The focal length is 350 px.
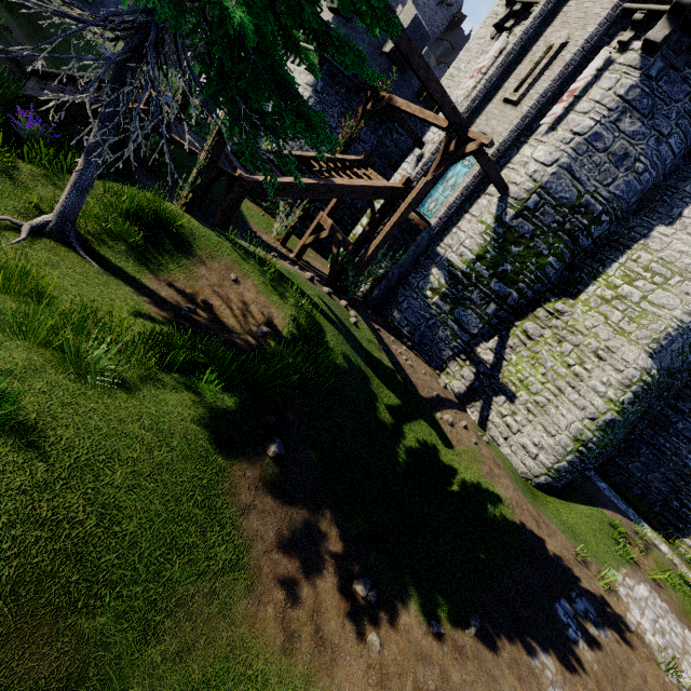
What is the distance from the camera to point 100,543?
123 inches

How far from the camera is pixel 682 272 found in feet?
39.0

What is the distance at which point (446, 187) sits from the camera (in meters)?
15.6

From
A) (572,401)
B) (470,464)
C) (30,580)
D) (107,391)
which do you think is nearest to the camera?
(30,580)

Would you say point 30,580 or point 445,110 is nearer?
point 30,580

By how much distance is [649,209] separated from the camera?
1293 cm

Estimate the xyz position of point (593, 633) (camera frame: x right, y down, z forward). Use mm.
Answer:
(5340, 6201, 7445)

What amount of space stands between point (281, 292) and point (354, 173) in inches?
297

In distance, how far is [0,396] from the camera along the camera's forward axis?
2.88 m

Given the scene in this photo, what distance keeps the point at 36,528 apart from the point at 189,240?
6533 millimetres

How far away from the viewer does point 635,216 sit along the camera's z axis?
519 inches

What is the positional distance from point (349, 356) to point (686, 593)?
556 inches

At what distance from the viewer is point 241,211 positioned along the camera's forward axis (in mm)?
17391

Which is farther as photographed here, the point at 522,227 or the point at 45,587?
the point at 522,227

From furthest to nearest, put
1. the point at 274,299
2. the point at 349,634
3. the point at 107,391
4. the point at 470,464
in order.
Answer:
1. the point at 470,464
2. the point at 274,299
3. the point at 349,634
4. the point at 107,391

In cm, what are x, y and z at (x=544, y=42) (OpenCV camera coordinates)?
(787, -1197, 1366)

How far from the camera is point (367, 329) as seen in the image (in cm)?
1214

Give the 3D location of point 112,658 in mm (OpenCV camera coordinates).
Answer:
(-1914, 2571, 2842)

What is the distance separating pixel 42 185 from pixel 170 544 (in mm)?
6857

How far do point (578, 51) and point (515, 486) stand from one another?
15.0 meters

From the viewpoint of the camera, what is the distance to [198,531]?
12.7 feet

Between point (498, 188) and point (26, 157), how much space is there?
13605 mm
